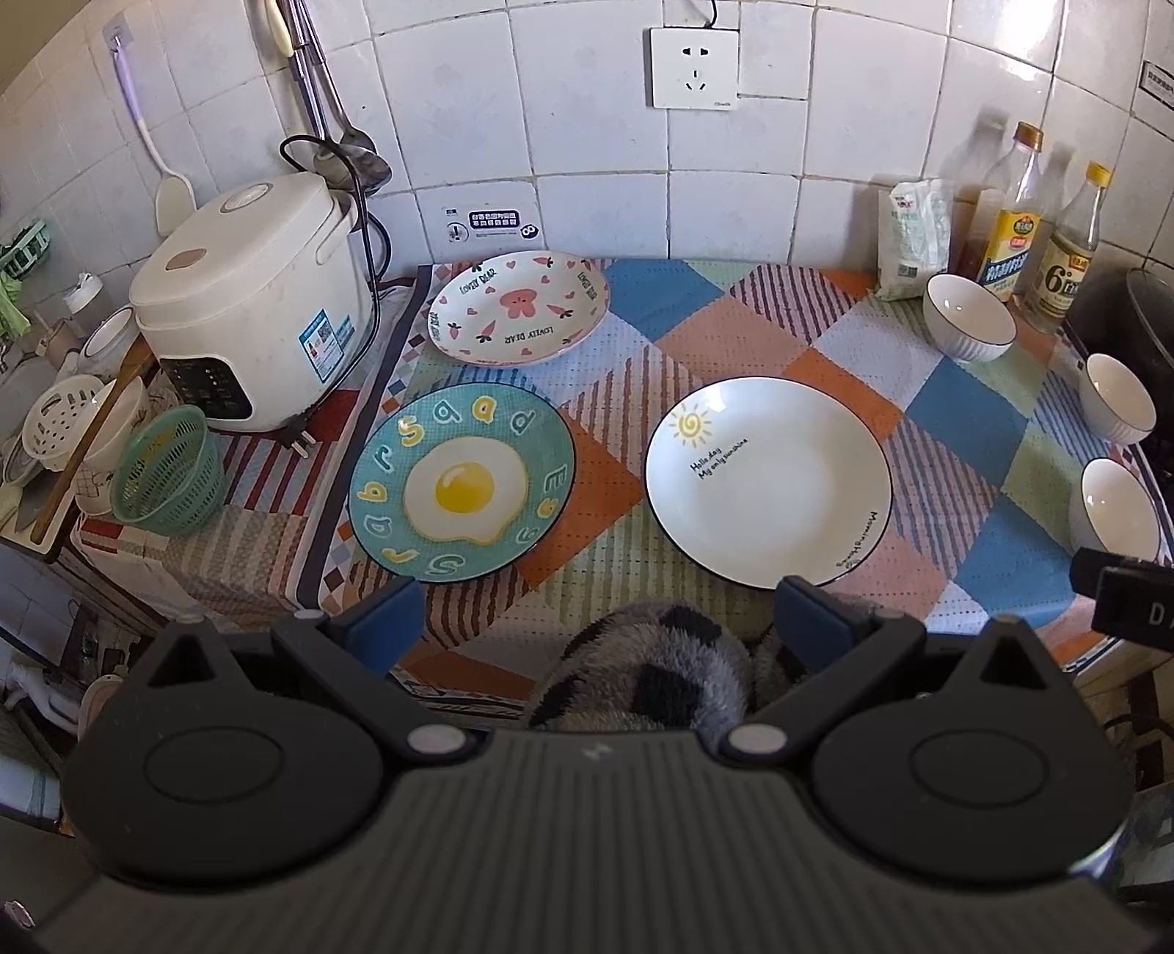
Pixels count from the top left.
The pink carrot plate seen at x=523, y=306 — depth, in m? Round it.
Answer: ~0.61 meters
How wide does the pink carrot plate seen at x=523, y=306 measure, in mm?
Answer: ~202 millimeters
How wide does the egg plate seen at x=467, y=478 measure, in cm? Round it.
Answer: ~20 centimeters
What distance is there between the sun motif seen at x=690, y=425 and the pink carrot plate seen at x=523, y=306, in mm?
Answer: ~262 millimeters
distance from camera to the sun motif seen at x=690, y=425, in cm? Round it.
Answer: ~47 centimeters
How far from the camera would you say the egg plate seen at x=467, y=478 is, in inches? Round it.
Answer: ~19 inches
